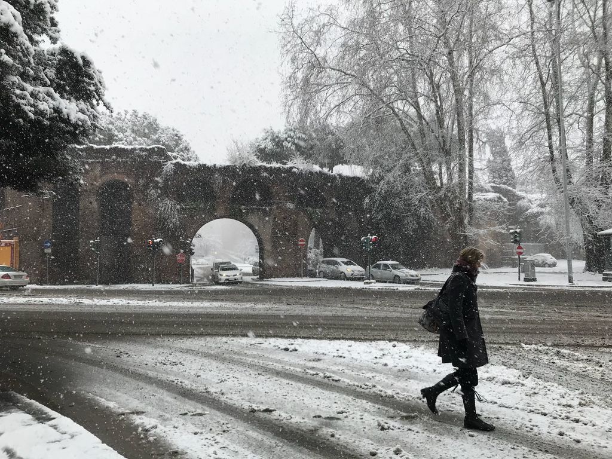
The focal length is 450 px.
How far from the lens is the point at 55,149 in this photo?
895cm

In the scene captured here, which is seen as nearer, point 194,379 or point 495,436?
point 495,436

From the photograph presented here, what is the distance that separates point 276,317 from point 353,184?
2595cm

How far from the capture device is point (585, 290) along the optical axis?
65.7ft

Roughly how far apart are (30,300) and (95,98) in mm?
11204

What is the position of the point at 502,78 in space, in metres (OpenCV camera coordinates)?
(9.79, -7.50, 22.31)

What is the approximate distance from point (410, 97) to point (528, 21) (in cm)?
751

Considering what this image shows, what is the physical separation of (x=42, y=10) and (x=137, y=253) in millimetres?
25858

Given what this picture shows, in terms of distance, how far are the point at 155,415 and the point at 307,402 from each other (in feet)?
5.29

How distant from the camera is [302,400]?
509 cm

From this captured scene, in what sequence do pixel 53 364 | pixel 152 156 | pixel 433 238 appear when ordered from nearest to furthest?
pixel 53 364 < pixel 152 156 < pixel 433 238

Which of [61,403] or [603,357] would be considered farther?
[603,357]

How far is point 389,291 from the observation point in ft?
67.9

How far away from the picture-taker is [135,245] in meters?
32.2

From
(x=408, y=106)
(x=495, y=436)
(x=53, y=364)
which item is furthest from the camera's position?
(x=408, y=106)

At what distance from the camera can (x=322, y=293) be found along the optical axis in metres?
20.0

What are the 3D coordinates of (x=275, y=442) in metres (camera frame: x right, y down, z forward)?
(-0.27, 1.88, 3.96)

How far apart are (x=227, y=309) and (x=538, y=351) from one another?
895 centimetres

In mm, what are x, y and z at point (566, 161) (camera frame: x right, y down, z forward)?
(14305, -3728, 24672)

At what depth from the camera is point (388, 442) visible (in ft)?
12.8

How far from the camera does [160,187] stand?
3256cm

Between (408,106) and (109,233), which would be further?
(109,233)

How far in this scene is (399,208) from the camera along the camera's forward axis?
116 feet
